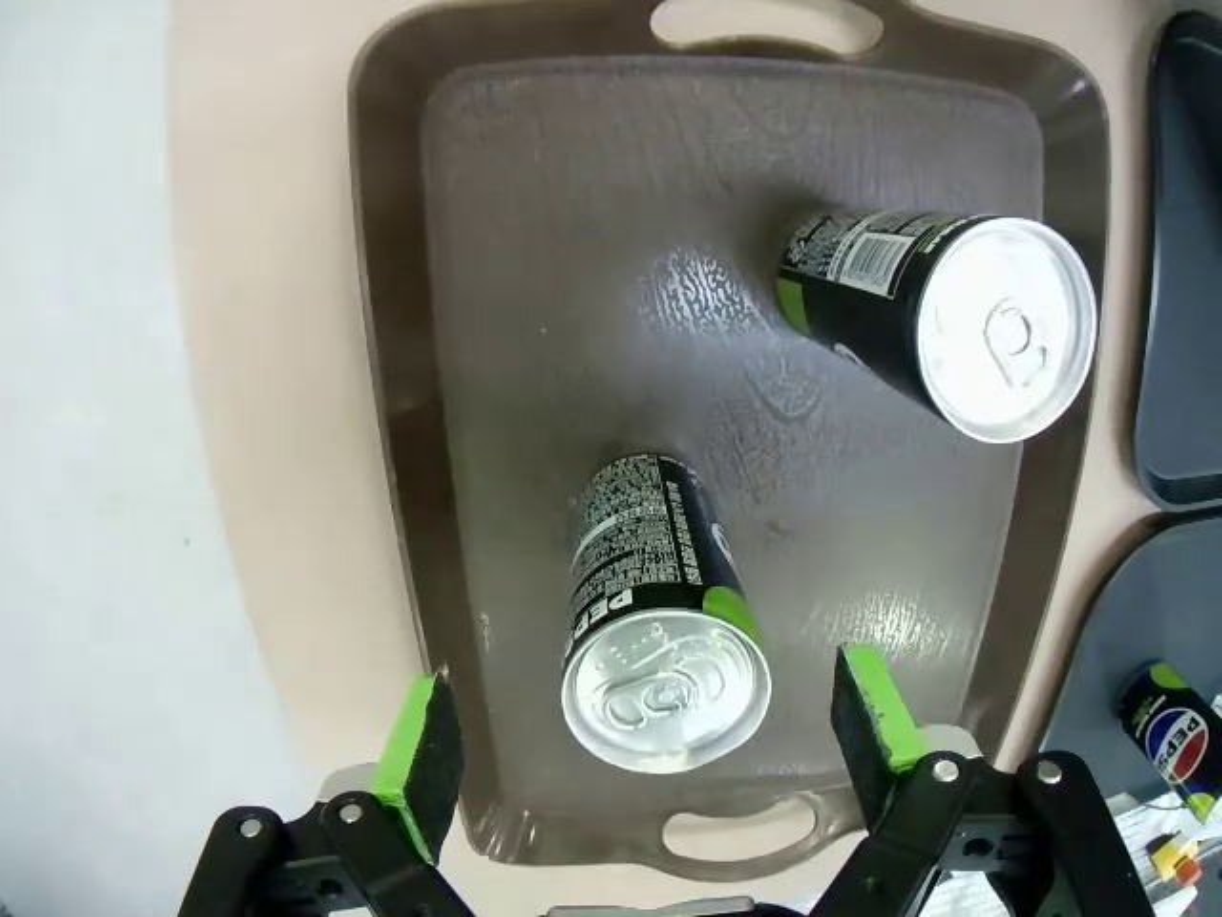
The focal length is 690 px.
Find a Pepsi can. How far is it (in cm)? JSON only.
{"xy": [663, 616], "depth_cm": 15.5}
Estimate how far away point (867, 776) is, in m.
0.111
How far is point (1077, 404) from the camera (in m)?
0.250
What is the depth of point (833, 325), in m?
0.186
